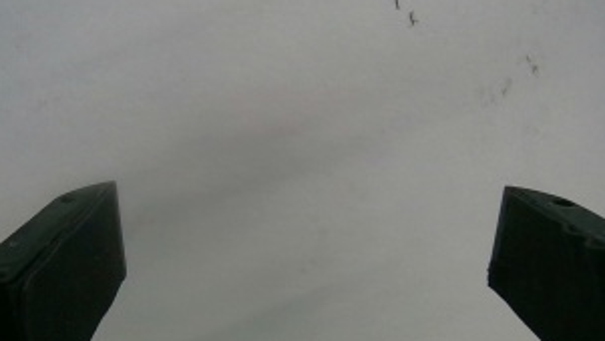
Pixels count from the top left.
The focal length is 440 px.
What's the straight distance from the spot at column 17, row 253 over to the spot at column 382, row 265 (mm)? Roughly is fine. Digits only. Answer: 139
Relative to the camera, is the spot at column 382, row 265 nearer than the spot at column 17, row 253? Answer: Nope
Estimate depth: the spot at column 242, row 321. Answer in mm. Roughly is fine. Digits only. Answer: 169
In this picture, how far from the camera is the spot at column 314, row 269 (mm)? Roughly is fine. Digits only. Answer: 171
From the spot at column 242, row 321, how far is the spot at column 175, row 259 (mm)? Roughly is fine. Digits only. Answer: 36
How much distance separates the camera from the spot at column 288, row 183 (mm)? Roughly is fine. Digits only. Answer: 164
